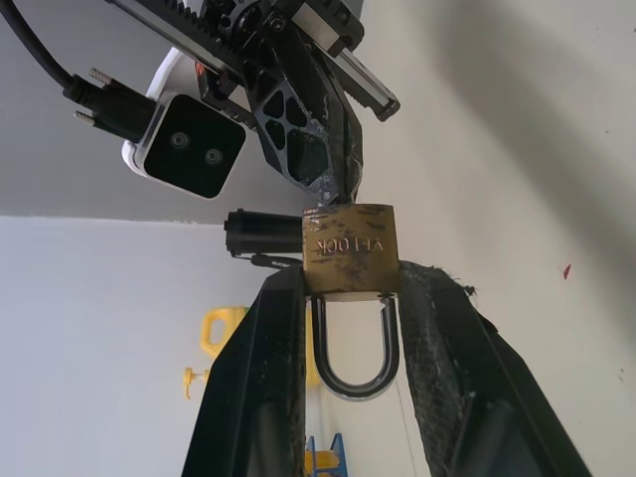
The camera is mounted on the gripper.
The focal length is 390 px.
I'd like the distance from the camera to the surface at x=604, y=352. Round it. It's roughly 14 cm from the lens.
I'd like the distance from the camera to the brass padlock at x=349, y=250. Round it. It's roughly 9 cm from the lens.
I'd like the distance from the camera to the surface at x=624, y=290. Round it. It's roughly 14 cm from the lens.
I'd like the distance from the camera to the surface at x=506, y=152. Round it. It's roughly 21 cm from the lens.
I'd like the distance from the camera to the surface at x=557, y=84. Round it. It's roughly 17 cm from the lens.
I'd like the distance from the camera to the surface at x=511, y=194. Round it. It's roughly 20 cm from the lens.
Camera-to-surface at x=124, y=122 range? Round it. That's 16 cm.
